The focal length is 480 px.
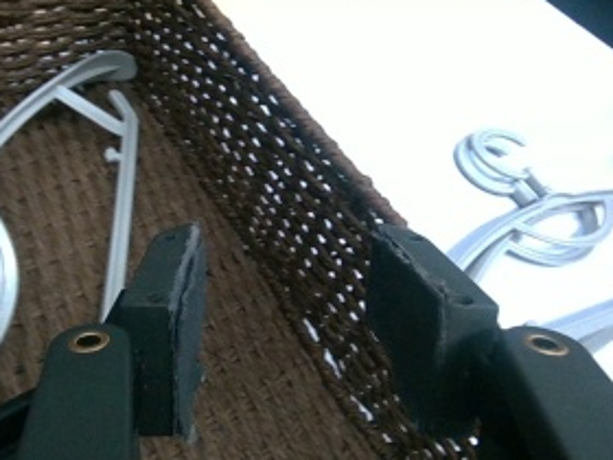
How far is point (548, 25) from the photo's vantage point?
65.5 cm

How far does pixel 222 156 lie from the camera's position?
0.291m

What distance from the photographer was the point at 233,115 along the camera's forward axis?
0.866ft

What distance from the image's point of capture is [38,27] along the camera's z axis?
0.288 meters

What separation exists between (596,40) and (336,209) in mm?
619

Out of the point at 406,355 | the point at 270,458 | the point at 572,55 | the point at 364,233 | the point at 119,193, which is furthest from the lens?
the point at 572,55

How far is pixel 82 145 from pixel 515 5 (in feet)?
1.975

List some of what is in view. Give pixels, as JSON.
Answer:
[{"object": "hanger", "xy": [5, 272]}]

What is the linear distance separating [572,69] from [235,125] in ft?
1.656

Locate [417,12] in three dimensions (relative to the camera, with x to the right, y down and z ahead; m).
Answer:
(0.127, -0.256, 0.577)

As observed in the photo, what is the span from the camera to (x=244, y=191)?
0.285 metres

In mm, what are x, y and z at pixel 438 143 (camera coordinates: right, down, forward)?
(116, -77, 444)

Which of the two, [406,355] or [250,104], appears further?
[250,104]

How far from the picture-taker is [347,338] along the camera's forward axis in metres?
0.251

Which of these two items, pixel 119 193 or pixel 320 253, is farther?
pixel 119 193

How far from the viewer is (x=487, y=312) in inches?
3.06

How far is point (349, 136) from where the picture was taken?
413mm

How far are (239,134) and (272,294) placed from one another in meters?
0.098
